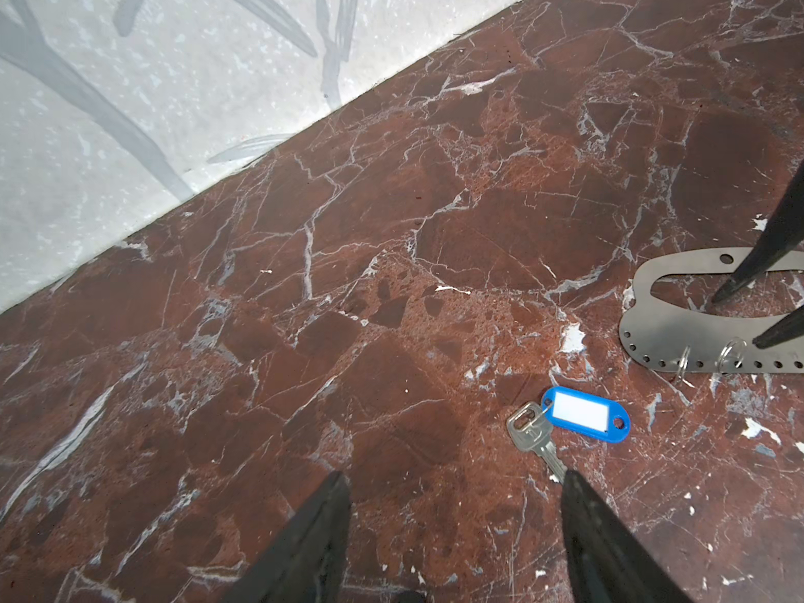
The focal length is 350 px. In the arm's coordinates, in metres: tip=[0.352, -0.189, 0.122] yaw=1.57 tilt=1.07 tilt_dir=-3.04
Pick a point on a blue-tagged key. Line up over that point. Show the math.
Blue-tagged key: at (529, 430)
Spot straight below the gripper: (489, 517)
Gap right in the picture ~ 0.027 m
Gap up in the picture ~ 0.041 m
Picture right, in the arm's axes = (cos(yaw), sin(yaw)) = (cos(1.57), sin(1.57)) = (0.001, 1.000)
Picture up, in the arm's axes = (-sin(yaw), cos(yaw)) = (-1.000, 0.001)
Move = gap right * picture right + gap up * picture up = 0.027 * (0.001, 1.000) + 0.041 * (-1.000, 0.001) = (-0.041, 0.027) m
Goal = tip + move = (0.352, -0.189) + (-0.041, 0.027) = (0.311, -0.162) m
Length of the move = sqrt((-0.041)**2 + 0.027**2) = 0.049 m
Lined up to begin with (within 0.02 m)? 0.049 >= 0.02, so no
